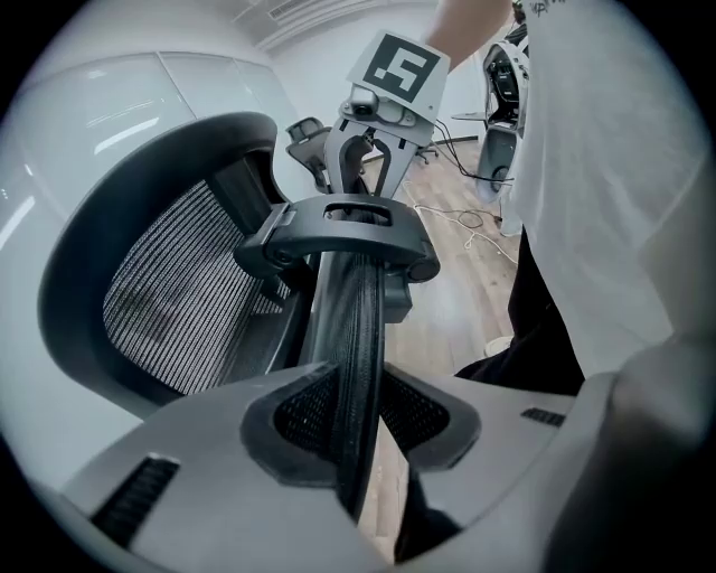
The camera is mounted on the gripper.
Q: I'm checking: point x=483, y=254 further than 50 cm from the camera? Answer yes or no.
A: yes
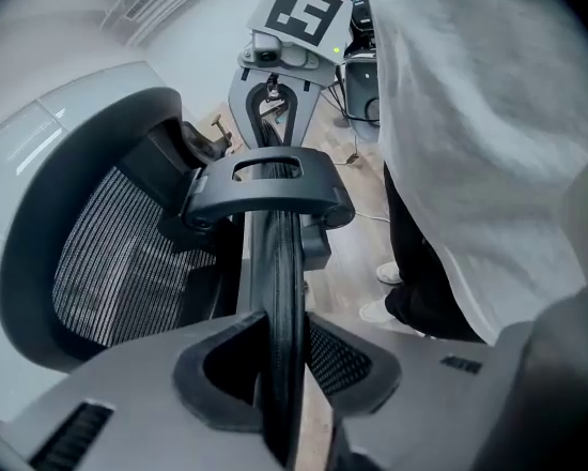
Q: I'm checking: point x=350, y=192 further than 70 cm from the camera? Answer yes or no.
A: yes
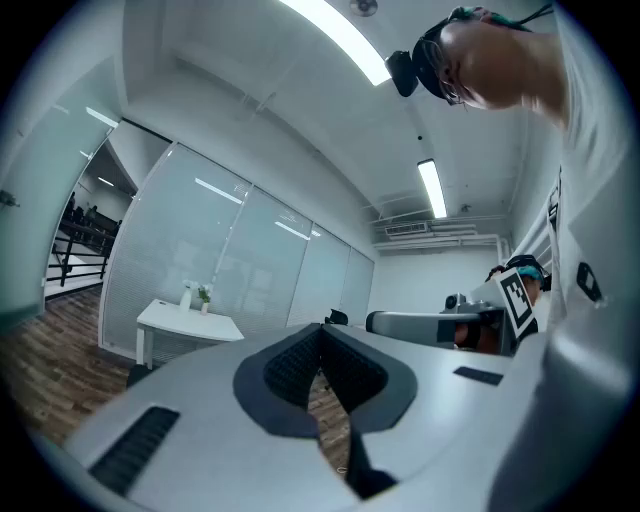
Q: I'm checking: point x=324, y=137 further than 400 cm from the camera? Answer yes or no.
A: no
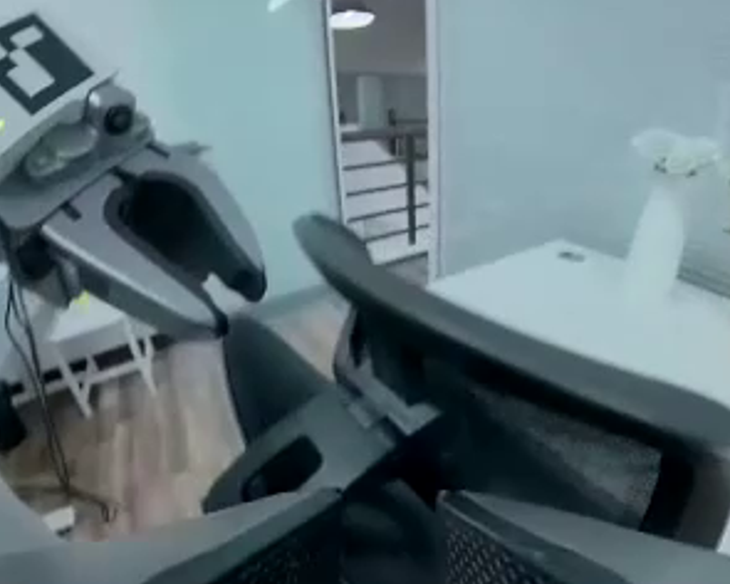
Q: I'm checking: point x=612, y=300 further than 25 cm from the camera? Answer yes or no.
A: yes
